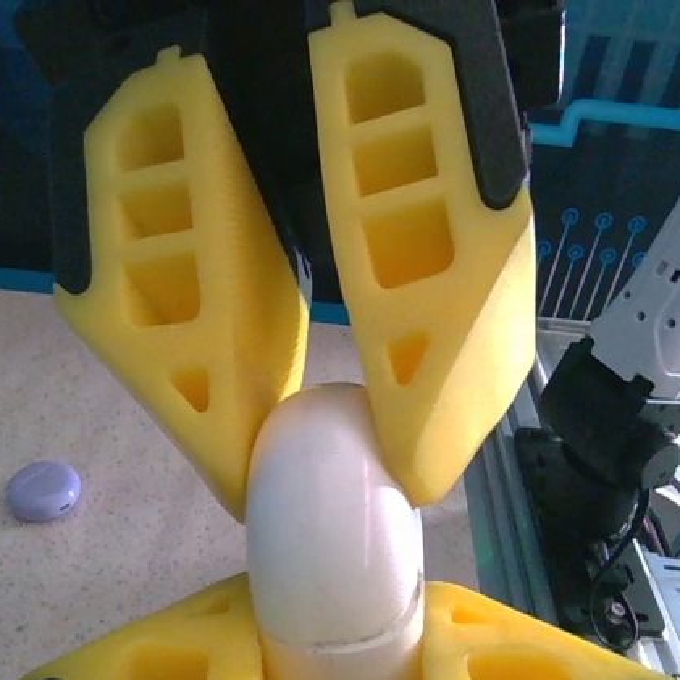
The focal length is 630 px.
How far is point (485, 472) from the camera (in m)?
0.534
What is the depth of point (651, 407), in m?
0.382
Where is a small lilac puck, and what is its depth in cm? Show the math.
Pixel: (42, 491)
Edge pixels: (7, 491), (79, 491)
Span in pixels = 79 - 7 = 72 px
True span ≈ 4.9 cm
Distance = focal length * true span / span in pixels = 630 * 4.9 / 72 = 42.9 cm
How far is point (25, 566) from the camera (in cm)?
41.4
